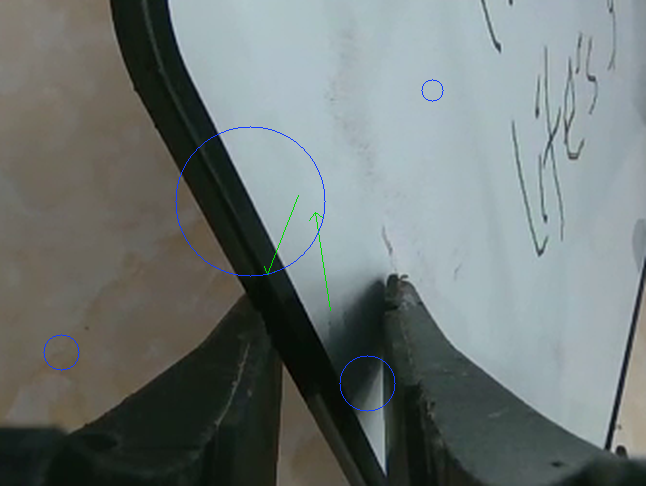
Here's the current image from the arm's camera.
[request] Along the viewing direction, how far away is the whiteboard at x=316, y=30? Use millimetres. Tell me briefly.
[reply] Close to 125 mm.
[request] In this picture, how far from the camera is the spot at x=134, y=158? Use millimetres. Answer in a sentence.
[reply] That's 282 mm.
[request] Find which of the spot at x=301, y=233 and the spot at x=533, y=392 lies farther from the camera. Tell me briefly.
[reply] Looks like the spot at x=533, y=392.
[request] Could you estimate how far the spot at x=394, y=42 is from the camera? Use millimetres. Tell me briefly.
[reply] 148 mm from the camera.
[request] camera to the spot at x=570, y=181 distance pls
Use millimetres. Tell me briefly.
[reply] Somewhere near 263 mm.
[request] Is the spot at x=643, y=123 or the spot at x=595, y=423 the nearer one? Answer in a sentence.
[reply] The spot at x=595, y=423 is closer to the camera.
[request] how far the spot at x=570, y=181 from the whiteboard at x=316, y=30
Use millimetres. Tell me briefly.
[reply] Approximately 164 mm.
